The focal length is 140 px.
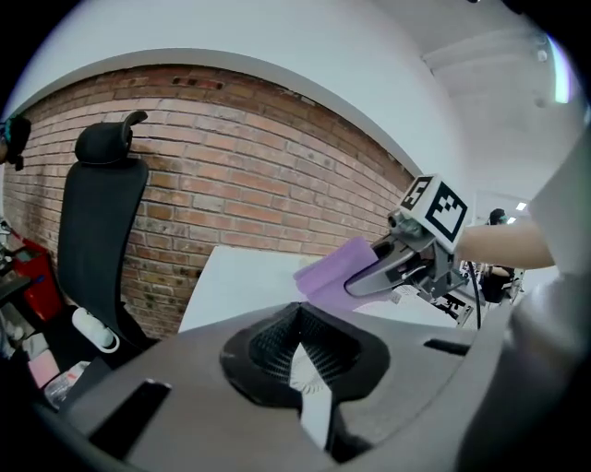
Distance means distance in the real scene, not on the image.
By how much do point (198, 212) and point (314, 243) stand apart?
527 millimetres

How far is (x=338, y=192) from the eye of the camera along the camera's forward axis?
658 mm

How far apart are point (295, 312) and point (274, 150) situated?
57.1cm

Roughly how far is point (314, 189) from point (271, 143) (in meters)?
0.265

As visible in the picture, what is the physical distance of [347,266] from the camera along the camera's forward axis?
0.182 metres

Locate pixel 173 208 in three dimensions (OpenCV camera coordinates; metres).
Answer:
(-0.463, -0.098, 0.417)

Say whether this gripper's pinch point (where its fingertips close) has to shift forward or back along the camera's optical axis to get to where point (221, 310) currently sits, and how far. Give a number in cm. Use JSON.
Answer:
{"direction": "forward", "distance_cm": 12.4}

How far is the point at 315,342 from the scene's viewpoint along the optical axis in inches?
3.28

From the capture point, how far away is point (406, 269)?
150 mm

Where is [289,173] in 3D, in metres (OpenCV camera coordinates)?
(-0.030, -0.254, 0.548)

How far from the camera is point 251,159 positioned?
0.479 m

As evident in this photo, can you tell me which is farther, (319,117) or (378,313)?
(319,117)

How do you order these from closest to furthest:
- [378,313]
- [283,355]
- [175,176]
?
[283,355]
[378,313]
[175,176]

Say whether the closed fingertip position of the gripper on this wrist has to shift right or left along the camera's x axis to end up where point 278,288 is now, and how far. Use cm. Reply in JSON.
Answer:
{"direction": "left", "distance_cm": 5.9}

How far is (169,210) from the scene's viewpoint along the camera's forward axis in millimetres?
412

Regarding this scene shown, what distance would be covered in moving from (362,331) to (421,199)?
0.506ft

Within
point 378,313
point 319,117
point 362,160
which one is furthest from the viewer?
point 362,160

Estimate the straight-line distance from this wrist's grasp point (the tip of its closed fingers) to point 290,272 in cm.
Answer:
37.4

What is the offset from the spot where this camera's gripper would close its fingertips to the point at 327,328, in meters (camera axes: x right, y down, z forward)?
(0.010, 0.003, -0.036)

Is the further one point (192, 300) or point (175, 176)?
point (175, 176)

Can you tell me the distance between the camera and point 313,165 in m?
0.575

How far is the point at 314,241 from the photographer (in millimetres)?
681

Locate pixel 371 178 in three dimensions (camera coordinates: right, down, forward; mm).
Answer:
(431, -327, 716)

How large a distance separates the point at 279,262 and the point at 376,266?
1.338ft

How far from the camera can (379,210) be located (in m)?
0.809

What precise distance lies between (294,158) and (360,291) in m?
0.548

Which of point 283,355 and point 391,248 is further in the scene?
point 391,248
